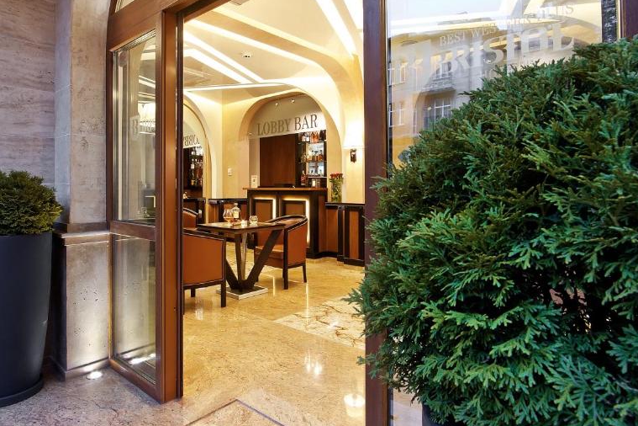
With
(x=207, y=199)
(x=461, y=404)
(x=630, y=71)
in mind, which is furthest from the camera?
(x=207, y=199)

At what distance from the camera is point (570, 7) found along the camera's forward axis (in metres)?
1.05

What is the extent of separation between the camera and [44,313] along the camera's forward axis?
2.72 meters

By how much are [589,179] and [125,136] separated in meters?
3.20

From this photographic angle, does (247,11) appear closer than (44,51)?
No

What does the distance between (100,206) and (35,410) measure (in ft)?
4.68

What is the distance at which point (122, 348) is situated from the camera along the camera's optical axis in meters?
3.11

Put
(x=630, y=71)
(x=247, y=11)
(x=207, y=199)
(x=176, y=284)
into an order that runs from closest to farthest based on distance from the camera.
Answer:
(x=630, y=71)
(x=176, y=284)
(x=247, y=11)
(x=207, y=199)

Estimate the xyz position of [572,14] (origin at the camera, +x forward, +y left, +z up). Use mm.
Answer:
(1044, -667, 525)

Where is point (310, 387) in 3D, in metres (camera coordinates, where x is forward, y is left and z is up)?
(2.85, 0.06, -1.20)

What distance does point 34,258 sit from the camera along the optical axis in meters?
2.59

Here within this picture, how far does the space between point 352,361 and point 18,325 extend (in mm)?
2349

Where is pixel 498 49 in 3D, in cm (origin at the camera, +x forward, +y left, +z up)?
(117, -53, 49)

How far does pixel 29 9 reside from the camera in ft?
9.93

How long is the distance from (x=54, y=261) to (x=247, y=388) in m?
1.76

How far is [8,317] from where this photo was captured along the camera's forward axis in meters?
2.51

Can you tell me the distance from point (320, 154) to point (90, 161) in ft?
26.4

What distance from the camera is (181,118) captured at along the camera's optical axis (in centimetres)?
267

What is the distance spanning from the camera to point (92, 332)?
3077 millimetres

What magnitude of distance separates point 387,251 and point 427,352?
20 centimetres

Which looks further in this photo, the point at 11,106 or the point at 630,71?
the point at 11,106

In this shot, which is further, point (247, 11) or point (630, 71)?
point (247, 11)

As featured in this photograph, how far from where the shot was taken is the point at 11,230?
99.0 inches
